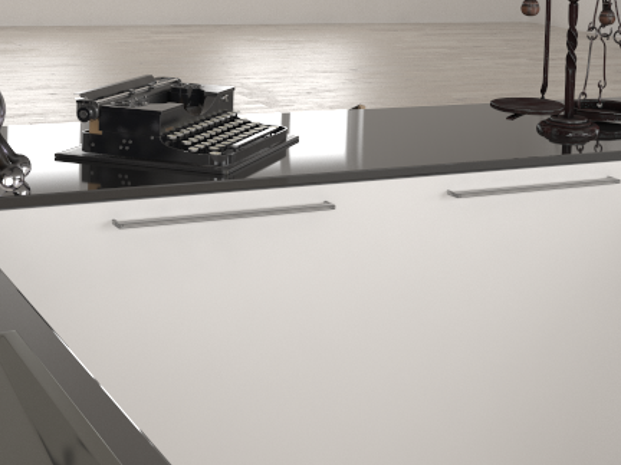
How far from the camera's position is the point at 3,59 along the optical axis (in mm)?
10117

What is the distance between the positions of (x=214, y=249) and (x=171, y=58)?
8667 mm

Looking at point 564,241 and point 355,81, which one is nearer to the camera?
point 564,241

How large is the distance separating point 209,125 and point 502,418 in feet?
2.55

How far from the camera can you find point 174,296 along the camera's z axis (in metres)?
2.09

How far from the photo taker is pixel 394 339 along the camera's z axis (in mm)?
2300

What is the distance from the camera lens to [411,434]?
2366 millimetres

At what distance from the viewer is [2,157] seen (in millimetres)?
1949

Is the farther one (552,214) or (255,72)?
(255,72)

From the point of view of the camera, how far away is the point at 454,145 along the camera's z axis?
7.97 feet

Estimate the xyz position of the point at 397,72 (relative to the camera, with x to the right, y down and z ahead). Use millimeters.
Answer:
(699, -1283, 10208)

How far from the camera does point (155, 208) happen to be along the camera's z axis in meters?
2.04

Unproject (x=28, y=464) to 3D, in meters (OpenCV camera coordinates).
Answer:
(-0.22, 0.18, 1.08)

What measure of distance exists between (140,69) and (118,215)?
798 centimetres

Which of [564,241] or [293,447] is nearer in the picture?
[293,447]

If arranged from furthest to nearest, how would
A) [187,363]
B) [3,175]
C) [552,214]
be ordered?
[552,214]
[187,363]
[3,175]

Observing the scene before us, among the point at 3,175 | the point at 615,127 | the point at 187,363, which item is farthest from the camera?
the point at 615,127

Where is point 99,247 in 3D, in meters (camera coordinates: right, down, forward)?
(-0.32, 0.02, 2.01)

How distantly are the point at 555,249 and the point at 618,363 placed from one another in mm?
304

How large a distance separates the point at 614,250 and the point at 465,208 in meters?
0.37

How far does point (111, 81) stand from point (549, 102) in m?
7.01

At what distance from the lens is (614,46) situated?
1280cm

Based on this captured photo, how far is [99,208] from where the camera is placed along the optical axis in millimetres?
1995
